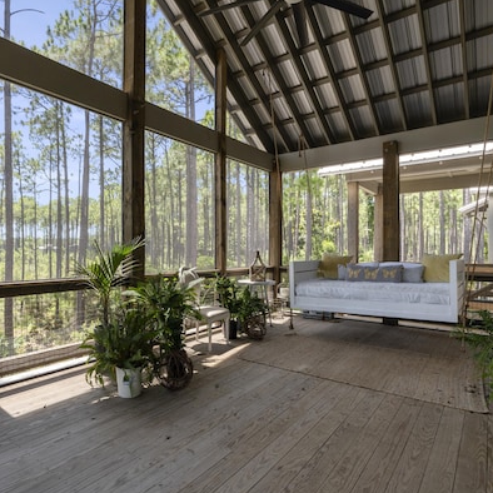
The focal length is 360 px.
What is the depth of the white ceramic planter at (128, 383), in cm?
304.5
